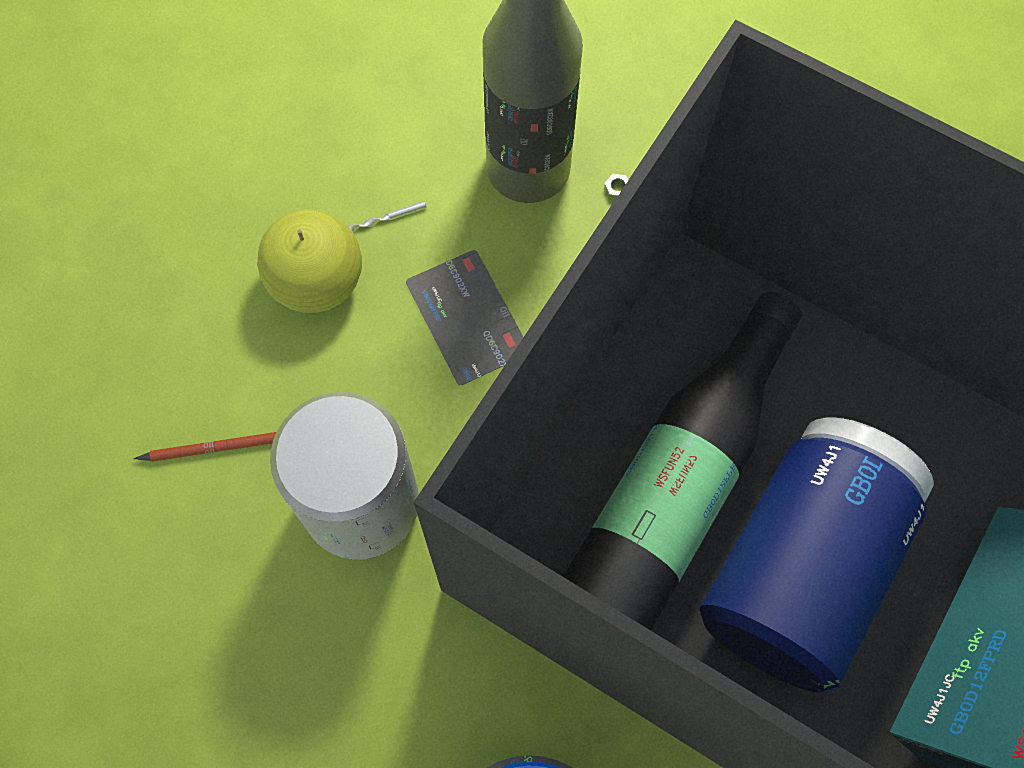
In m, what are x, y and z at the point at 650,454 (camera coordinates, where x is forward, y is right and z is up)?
(0.678, 0.082, -0.042)

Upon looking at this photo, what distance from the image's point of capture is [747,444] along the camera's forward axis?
2.243 feet

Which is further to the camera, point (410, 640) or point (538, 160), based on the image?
point (538, 160)

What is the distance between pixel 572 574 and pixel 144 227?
0.386m

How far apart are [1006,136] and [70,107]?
0.674m

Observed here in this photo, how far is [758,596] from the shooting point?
0.619 meters

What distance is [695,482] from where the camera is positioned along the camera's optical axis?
664mm

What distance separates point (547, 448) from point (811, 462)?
6.65 inches

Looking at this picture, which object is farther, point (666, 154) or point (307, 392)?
point (307, 392)

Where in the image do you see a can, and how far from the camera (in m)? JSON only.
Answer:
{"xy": [346, 474], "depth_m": 0.614}

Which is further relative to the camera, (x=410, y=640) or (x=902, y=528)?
(x=410, y=640)

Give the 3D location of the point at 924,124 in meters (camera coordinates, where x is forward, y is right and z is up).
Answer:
(0.564, 0.204, 0.129)

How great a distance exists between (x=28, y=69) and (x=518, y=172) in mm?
377

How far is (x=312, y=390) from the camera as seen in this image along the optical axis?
748 millimetres

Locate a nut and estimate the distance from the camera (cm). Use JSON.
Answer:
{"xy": [614, 181], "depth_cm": 79.8}

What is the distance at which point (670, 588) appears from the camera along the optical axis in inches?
25.93

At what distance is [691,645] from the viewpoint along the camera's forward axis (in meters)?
0.689

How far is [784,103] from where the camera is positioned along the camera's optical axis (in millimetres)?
609

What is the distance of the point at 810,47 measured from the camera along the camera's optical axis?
84.3cm
